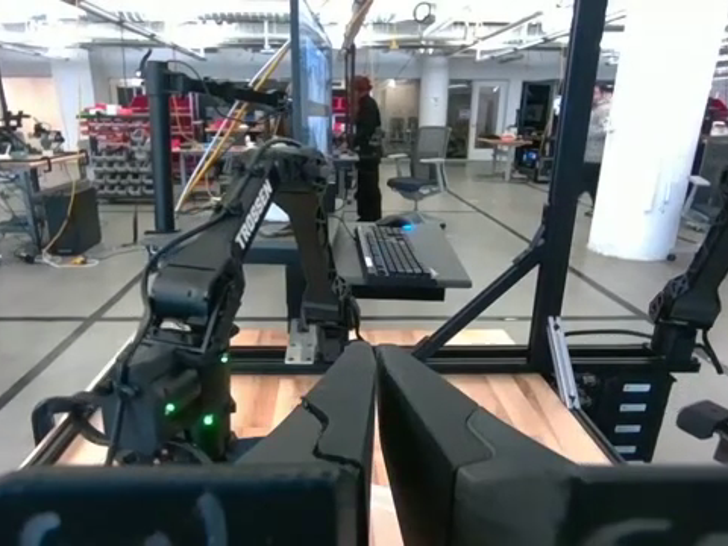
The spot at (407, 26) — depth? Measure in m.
4.61m.
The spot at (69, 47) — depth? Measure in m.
4.42m.
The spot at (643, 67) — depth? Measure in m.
3.65m.
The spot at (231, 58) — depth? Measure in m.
4.65m.
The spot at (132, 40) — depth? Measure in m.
4.49m.
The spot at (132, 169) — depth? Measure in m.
5.06m.
